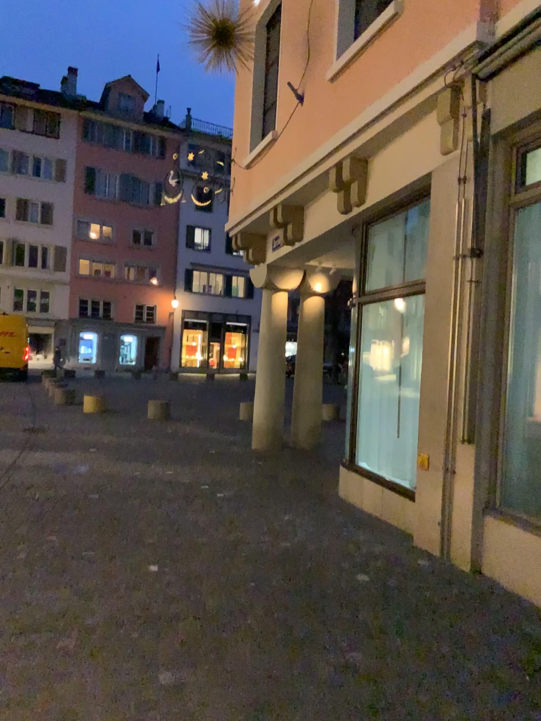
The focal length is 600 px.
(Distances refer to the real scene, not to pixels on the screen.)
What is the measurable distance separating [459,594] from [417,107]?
11.4ft

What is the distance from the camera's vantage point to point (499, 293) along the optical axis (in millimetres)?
3957

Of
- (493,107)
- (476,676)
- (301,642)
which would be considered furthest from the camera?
(493,107)

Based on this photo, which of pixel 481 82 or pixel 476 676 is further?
pixel 481 82

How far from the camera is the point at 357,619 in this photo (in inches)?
122

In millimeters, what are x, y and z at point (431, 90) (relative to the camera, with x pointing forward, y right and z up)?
(4363, 1179, 1914)

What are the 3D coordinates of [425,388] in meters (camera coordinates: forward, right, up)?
(4.33, 1.13, -0.26)

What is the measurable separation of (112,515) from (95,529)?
40 centimetres

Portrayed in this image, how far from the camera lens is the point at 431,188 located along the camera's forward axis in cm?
445

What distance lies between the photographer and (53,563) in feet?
12.6

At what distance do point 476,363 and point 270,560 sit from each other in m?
1.91

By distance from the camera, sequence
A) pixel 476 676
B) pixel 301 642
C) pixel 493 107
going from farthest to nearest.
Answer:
pixel 493 107, pixel 301 642, pixel 476 676

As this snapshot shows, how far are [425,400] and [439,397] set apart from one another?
4.9 inches

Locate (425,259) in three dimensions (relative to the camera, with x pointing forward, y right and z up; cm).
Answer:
(452, 118, 71)

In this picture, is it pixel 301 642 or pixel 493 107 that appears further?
pixel 493 107

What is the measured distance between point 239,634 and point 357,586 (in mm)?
931

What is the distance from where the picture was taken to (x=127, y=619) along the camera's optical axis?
303 cm

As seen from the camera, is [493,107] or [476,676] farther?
[493,107]

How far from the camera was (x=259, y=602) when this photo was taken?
3.27 metres

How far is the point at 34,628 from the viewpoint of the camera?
9.57ft

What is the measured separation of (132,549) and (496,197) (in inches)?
134

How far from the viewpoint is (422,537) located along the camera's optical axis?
430 cm

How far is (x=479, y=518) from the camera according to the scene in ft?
13.1
